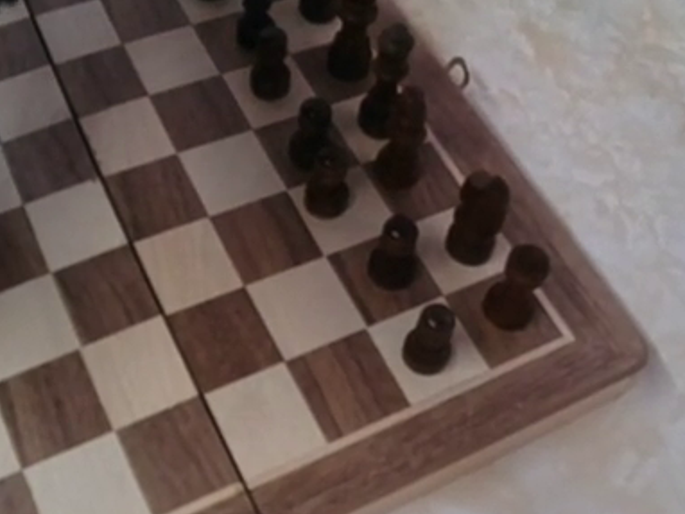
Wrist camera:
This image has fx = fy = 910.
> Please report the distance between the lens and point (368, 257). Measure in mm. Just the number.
312
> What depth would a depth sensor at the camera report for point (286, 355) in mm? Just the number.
290
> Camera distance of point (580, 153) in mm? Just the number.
381
